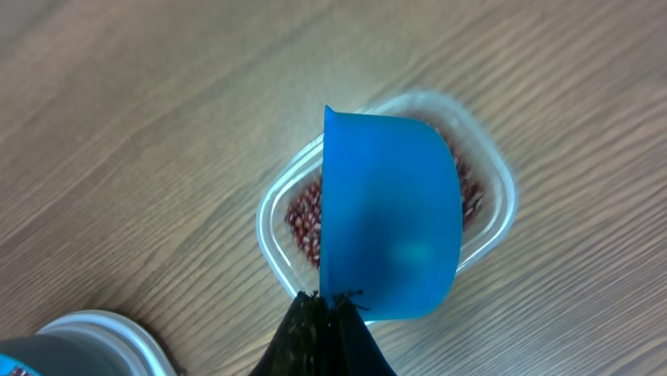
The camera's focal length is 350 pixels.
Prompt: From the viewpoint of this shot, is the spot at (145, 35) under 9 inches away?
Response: No

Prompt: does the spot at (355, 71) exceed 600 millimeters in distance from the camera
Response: No

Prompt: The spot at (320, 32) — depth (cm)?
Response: Around 30.1 centimeters

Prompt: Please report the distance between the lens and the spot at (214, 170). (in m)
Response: Around 0.310 meters

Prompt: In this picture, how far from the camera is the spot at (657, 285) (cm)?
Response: Around 26.7 centimeters

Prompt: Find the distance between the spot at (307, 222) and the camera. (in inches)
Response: Around 10.2 inches

